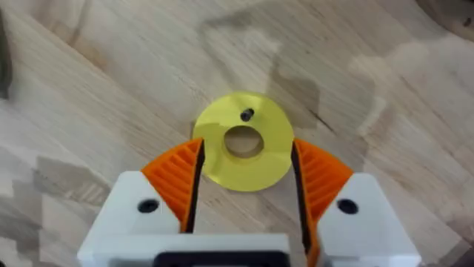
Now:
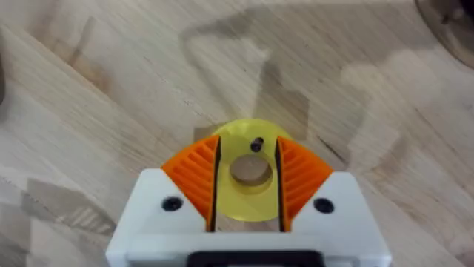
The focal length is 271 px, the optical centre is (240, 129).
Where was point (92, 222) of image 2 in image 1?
[97, 197]
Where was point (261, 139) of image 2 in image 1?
[252, 110]
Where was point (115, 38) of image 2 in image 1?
[111, 18]
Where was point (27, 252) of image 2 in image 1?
[39, 227]
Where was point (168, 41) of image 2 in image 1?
[161, 18]
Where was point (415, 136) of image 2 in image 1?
[401, 104]
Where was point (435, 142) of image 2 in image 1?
[421, 110]
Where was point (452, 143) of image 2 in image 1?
[438, 110]
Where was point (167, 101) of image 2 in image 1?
[162, 77]
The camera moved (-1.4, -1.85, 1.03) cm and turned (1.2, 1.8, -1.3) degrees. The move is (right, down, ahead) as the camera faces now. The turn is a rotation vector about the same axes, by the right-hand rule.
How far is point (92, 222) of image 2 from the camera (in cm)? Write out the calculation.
Same point in image 1: (97, 197)
Lens distortion: small
With the camera's turn undone = (97, 197) rotated by (-1.2, -1.8, 1.3) degrees = (83, 201)
Disparity in y = 201 - 222 = -21 px
Pixels from centre = 201 - 129 = 72 px
Depth = (focal length * move down - pixels from centre * move ahead) / disparity = (271 * (-1.85) - 72 * 1.03) / (-21) = (-501.35 - 74.16) / (-21) = -575.51 / (-21) = 27.4 cm
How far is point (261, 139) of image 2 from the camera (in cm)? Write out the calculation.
Same point in image 1: (252, 110)
Lens distortion: small
With the camera's turn undone = (252, 110) rotated by (-1.2, -1.8, 1.3) degrees = (244, 116)
Disparity in y = 116 - 139 = -23 px
Pixels from centre = 116 - 129 = -13 px
Depth = (focal length * move down - pixels from centre * move ahead) / disparity = (271 * (-1.85) - (-13) * 1.03) / (-23) = (-501.35 - (-13.39)) / (-23) = -487.96 / (-23) = 21.2 cm
